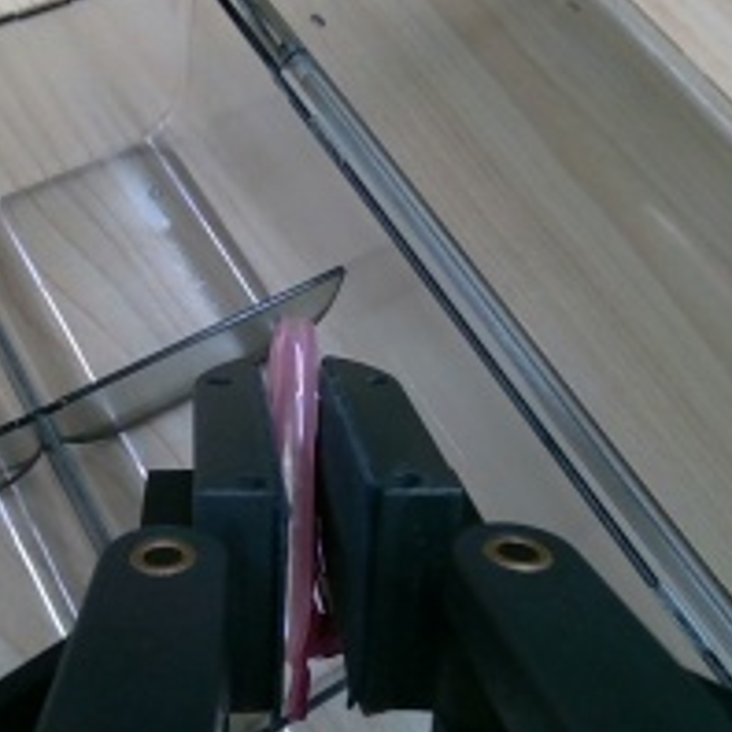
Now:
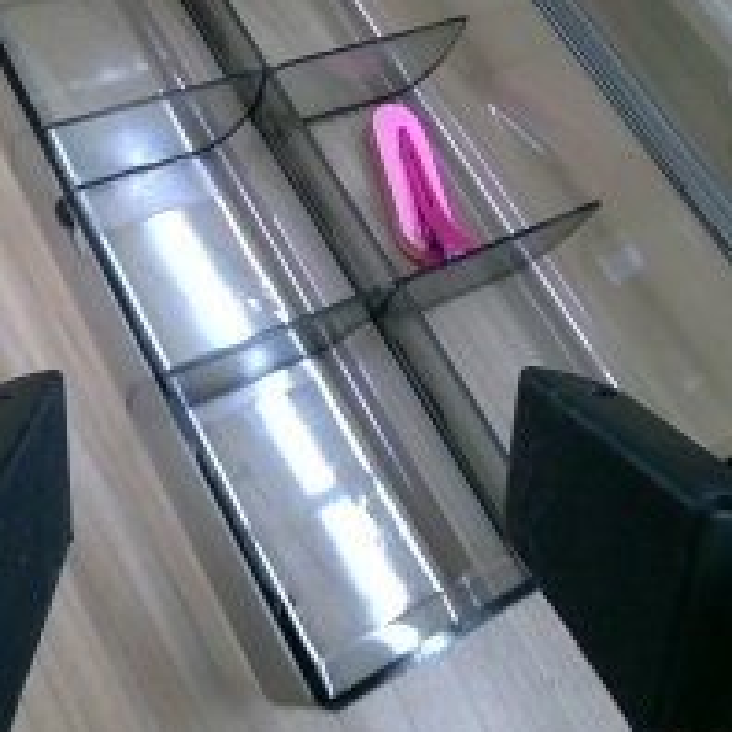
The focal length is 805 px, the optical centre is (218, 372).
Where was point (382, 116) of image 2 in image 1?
hidden
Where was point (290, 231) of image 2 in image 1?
hidden
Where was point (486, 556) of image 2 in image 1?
out of view
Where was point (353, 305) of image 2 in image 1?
out of view
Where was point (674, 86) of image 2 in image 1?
[677, 268]
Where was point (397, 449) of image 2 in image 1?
out of view
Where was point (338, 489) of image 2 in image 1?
out of view
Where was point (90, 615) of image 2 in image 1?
out of view
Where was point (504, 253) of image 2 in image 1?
hidden
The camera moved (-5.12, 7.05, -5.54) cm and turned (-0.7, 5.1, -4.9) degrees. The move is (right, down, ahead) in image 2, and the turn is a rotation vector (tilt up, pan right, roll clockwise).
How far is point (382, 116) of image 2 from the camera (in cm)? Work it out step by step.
In image 1: hidden, so can't triangulate
Depth ≈ 20.9 cm
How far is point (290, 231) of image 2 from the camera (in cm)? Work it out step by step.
In image 1: hidden, so can't triangulate
Depth ≈ 19.6 cm
